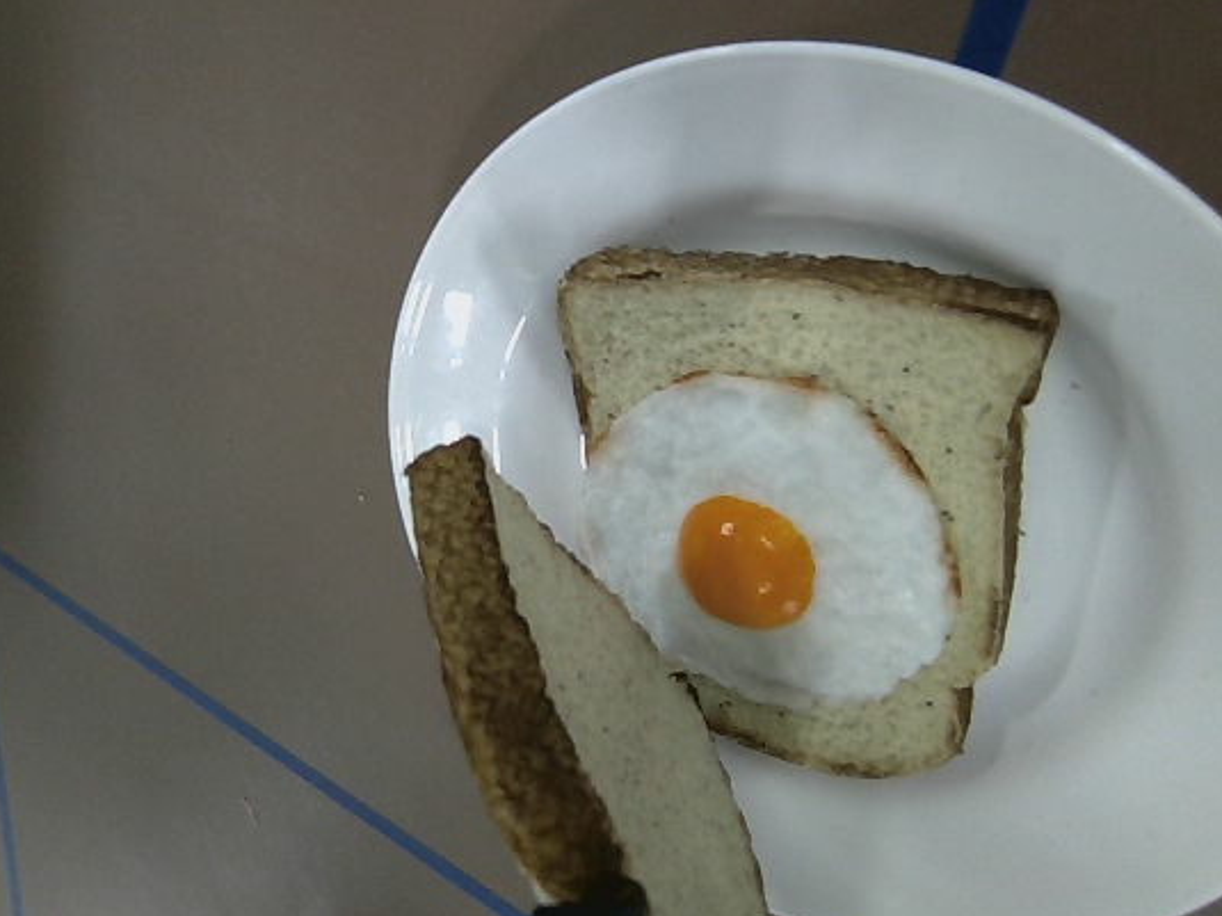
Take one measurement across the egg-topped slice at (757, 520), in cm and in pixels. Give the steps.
Real size: about 8.8 cm
Endpoints: (649, 396), (898, 681)
Size in pixels = sqrt((898 - 649)^2 + (681 - 396)^2) = 378 px
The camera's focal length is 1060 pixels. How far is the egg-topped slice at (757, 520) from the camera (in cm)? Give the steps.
Depth = focal length * real size / size in pixels = 1060 * 8.8 / 378 = 24.7 cm
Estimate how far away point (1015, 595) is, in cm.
24.7
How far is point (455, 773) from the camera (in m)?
0.396
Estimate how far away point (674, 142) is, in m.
0.231
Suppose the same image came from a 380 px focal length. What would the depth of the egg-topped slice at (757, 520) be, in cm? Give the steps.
Depth = focal length * real size / size in pixels = 380 * 8.8 / 378 = 8.8 cm
